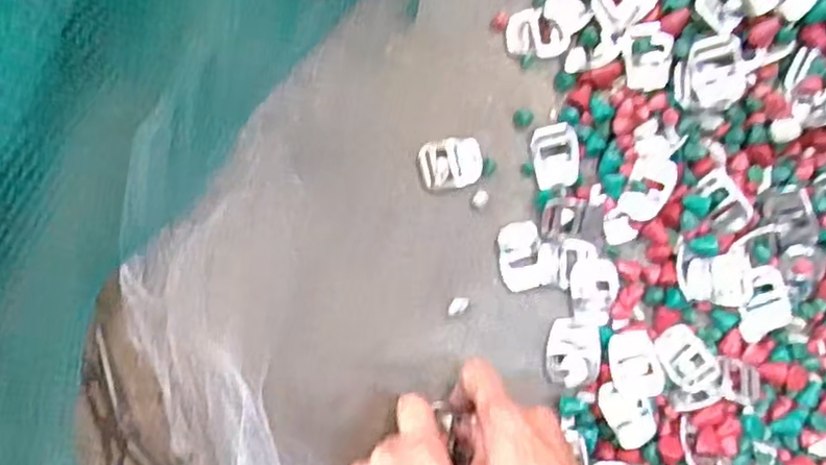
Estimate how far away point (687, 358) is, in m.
0.434
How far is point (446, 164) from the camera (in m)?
0.464
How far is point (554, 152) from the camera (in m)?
0.453
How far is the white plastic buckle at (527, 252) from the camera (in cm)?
44.7
